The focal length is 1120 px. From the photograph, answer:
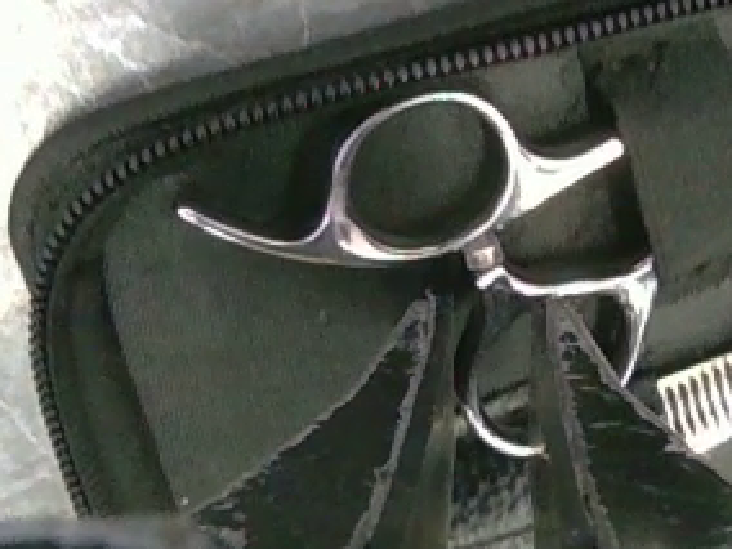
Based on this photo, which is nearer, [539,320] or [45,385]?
[539,320]

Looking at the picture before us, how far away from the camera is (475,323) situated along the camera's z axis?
15.3 cm

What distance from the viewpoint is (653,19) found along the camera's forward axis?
5.44 inches

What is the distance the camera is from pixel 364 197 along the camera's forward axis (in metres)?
0.146

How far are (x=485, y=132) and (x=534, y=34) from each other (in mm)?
14

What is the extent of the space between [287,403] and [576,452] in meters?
0.074

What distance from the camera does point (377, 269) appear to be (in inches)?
5.96

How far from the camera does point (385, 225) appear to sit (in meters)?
0.148

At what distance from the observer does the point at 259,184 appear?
145 millimetres

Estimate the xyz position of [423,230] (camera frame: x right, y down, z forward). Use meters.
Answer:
(0.008, -0.006, 0.149)

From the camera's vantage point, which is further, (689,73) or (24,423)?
(24,423)

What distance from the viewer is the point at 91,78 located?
14.7 centimetres

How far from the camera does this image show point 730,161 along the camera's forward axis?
0.469ft

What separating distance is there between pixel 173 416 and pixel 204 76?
4.8 cm

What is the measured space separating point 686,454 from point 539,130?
0.209 feet

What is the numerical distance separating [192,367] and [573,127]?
6.1cm

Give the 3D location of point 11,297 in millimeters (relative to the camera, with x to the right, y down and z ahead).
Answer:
(-47, 3, 157)

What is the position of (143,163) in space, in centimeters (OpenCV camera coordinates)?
(-2.7, -1.4, 14.2)

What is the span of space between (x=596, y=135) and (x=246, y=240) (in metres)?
0.047

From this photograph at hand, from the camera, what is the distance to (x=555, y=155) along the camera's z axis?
5.64 inches
